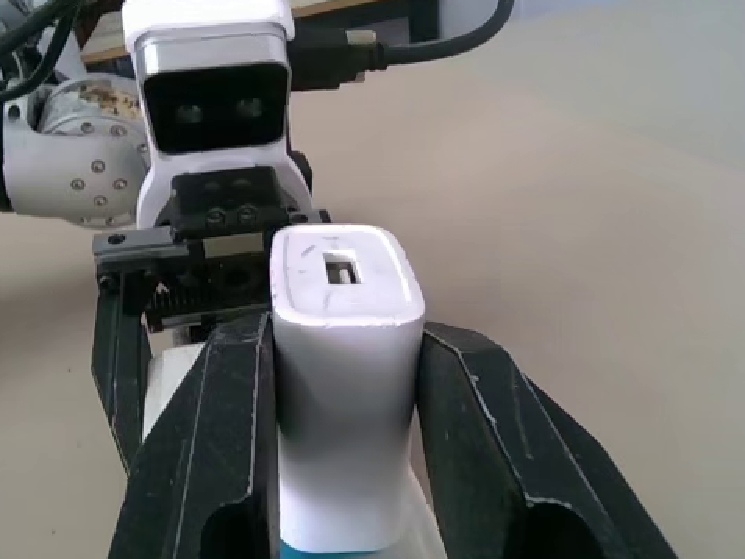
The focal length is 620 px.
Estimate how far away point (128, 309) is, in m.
0.180
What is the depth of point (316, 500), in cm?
9.9
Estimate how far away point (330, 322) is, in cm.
8.4
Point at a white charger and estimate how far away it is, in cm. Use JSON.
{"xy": [349, 303], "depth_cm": 8.8}
